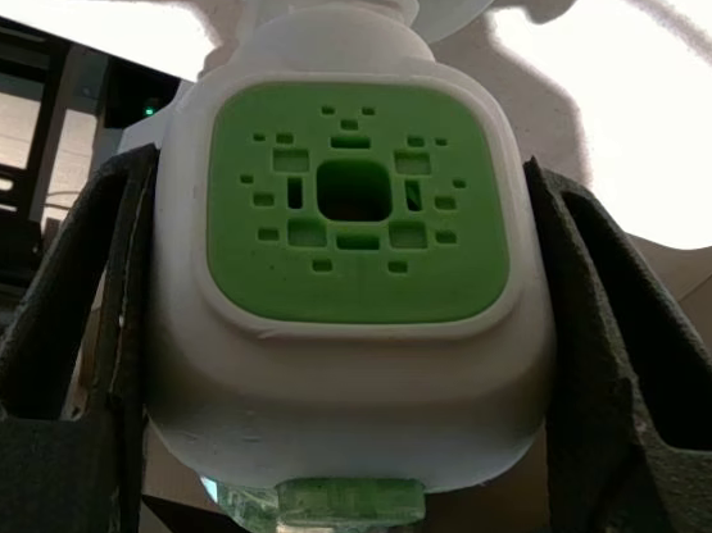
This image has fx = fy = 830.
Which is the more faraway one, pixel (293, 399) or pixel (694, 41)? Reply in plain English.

Of pixel (293, 399) and pixel (694, 41), the more remote from the camera is pixel (694, 41).

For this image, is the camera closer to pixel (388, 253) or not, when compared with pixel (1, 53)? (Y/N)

Y.

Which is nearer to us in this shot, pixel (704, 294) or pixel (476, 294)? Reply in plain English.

Out of pixel (704, 294) and pixel (476, 294), closest to the camera is pixel (476, 294).

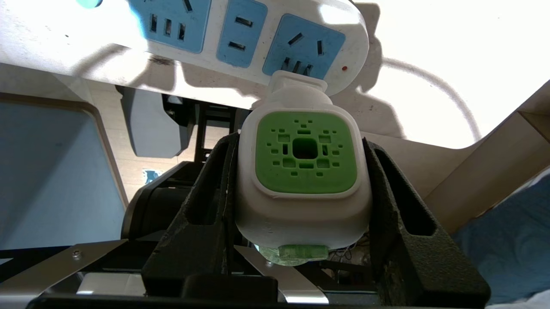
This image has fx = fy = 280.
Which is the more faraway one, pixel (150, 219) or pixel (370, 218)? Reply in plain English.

Of pixel (150, 219) and pixel (370, 218), the more remote from the camera is pixel (150, 219).

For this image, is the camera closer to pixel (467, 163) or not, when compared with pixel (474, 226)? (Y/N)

N.

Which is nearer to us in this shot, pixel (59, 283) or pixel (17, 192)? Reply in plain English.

Out of pixel (59, 283) and pixel (17, 192), closest to the camera is pixel (59, 283).

